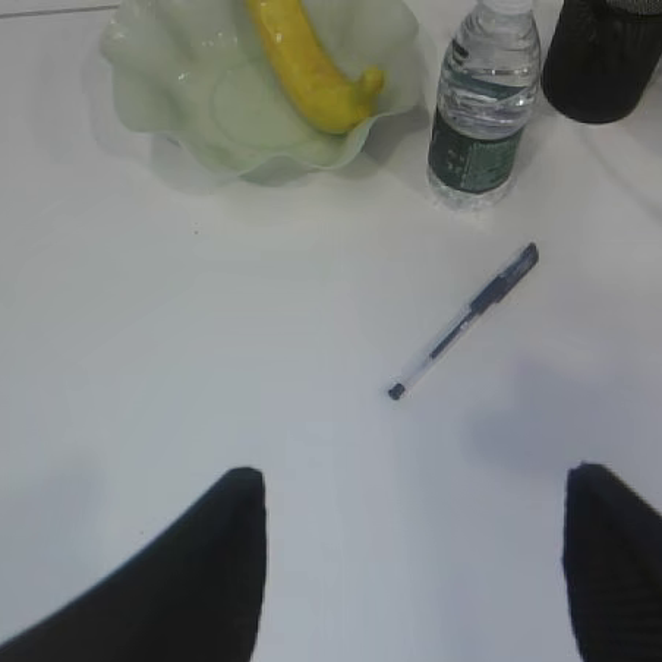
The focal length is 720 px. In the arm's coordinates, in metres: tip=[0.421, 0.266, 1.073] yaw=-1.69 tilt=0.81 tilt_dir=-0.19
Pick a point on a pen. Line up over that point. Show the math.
Pen: pixel (463, 322)
Spot straight below the gripper: (364, 622)
Gap right in the picture ~ 0.060 m
Gap up in the picture ~ 0.183 m
Picture right, in the arm's axes = (cos(yaw), sin(yaw)) = (cos(-1.69), sin(-1.69)) = (-0.119, -0.993)
Picture up, in the arm's axes = (-sin(yaw), cos(yaw)) = (0.993, -0.119)
Move = gap right * picture right + gap up * picture up = 0.060 * (-0.119, -0.993) + 0.183 * (0.993, -0.119) = (0.175, -0.081) m
New position = tip + move = (0.421, 0.266) + (0.175, -0.081) = (0.596, 0.185) m
Distance to move = sqrt(0.175**2 + (-0.081)**2) = 0.193 m
Already lined up (within 0.02 m)? 0.193 >= 0.02, so no
